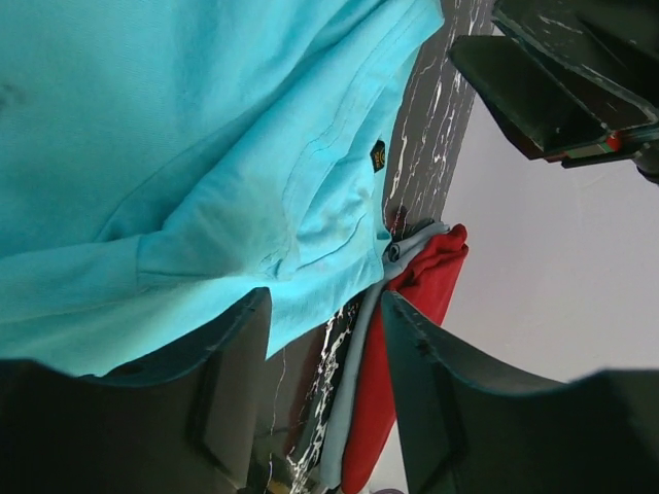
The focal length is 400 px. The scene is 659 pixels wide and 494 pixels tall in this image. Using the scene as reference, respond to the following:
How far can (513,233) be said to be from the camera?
53.6cm

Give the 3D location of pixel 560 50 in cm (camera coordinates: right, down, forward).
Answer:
(9.8, -8.5, 16.9)

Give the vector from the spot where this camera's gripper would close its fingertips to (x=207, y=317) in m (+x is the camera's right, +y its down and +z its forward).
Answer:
(-0.048, 0.008, 0.013)

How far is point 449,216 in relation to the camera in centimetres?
54.8

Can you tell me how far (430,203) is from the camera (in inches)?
18.12

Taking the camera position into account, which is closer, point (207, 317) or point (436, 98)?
point (207, 317)

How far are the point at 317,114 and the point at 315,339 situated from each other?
17.9 cm

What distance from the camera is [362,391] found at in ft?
1.238

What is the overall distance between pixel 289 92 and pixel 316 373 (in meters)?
0.233

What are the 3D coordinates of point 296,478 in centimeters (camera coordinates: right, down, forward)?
(-3.3, 21.4, 37.5)

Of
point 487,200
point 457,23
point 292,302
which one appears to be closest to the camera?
point 292,302

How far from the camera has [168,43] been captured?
0.376 feet

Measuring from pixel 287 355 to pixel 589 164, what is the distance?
8.38 inches

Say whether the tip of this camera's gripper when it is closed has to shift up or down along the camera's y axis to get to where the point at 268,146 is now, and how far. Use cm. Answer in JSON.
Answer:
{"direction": "up", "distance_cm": 6.0}

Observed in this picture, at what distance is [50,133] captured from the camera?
3.82 inches

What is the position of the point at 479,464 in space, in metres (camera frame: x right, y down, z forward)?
(0.023, 0.033, 0.060)

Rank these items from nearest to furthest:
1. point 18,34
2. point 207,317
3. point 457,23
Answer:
point 18,34
point 207,317
point 457,23

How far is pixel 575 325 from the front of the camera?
528 mm

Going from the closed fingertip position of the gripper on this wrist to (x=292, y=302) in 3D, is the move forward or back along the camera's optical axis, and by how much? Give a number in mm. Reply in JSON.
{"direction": "forward", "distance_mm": 72}

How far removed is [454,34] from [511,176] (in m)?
0.238

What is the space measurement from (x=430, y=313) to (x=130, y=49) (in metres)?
0.381

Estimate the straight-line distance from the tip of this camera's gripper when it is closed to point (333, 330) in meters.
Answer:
0.184

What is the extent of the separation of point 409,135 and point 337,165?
13.9 centimetres

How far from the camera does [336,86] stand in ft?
0.600

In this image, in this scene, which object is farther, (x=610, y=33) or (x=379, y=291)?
(x=379, y=291)

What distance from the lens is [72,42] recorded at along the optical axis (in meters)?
0.094

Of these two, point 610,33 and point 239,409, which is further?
point 610,33
